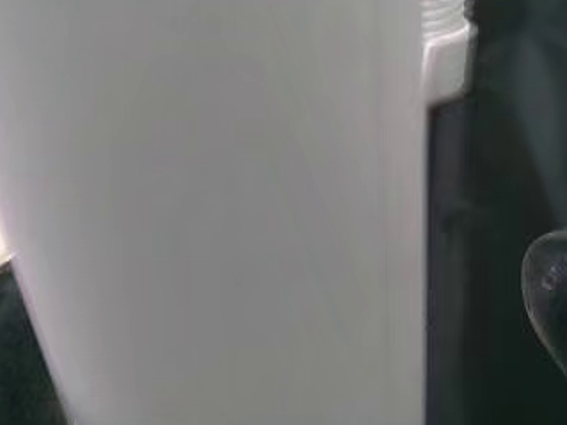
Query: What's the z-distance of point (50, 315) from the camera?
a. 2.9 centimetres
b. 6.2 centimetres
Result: b.
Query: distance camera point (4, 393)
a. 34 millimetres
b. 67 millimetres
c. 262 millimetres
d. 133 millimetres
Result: b.
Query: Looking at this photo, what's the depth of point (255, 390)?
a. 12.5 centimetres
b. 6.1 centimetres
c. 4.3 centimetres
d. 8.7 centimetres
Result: b.
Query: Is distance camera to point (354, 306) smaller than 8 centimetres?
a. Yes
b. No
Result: a.
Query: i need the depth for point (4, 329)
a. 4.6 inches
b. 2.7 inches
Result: b.
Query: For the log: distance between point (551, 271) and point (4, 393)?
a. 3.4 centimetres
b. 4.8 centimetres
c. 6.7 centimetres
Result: c.
